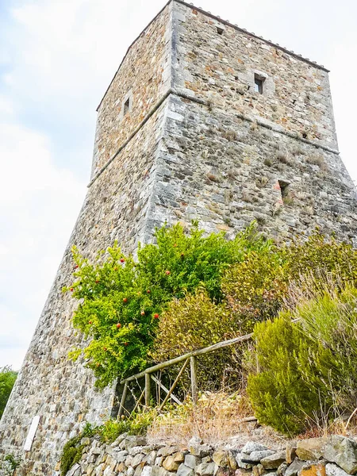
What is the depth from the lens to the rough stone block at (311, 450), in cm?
259.2
